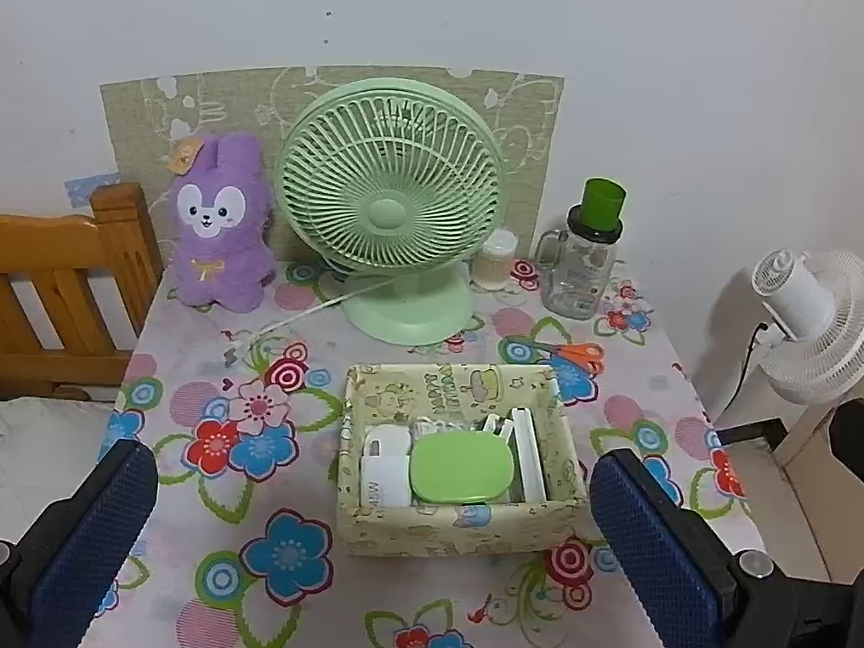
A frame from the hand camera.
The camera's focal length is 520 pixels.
Q: If a reach ended at the green fan instead of the purple plush rabbit, which way must the arm go to fix it, right or left?
A: left
Q: To correct an aim that landed on the green fan when the purple plush rabbit was the target, which way in the image should it move, left or right?
A: left
